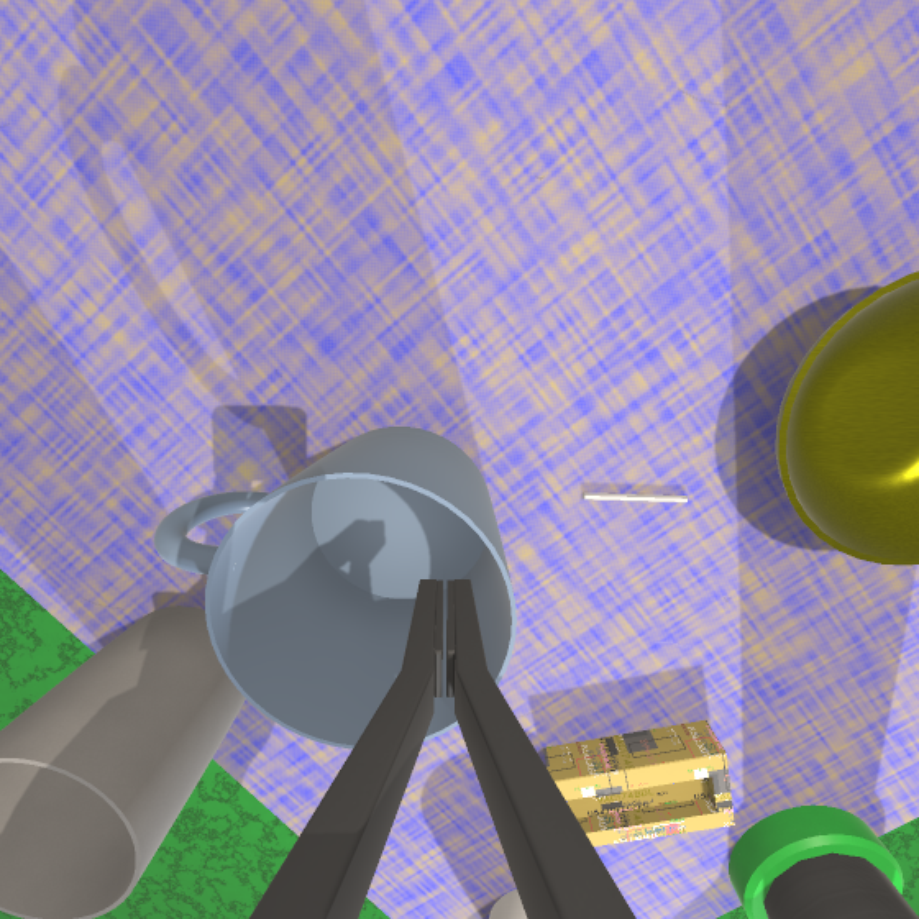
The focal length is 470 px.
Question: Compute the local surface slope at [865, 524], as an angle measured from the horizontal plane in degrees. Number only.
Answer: 49

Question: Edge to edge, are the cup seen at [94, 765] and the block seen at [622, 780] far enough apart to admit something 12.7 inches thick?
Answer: no

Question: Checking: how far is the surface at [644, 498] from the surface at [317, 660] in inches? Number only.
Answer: 6.5

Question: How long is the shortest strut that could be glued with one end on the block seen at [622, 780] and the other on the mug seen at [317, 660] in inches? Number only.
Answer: 4.6

